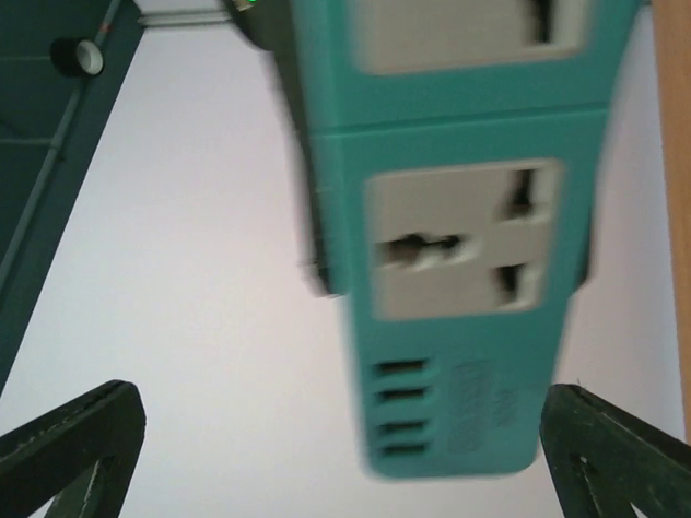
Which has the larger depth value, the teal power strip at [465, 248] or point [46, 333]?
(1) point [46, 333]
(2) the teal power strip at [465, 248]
(1) point [46, 333]
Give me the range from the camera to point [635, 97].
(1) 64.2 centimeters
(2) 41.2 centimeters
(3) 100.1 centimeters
(1) 64.2 centimeters
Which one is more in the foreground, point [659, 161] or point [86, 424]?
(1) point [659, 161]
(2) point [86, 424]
(2) point [86, 424]
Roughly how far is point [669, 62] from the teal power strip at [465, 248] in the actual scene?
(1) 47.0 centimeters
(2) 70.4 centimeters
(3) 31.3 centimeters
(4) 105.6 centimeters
(2) 70.4 centimeters
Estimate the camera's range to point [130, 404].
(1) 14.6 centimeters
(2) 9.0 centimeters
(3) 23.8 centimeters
(2) 9.0 centimeters
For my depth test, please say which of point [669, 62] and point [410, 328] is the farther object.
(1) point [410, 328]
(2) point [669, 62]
(2) point [669, 62]
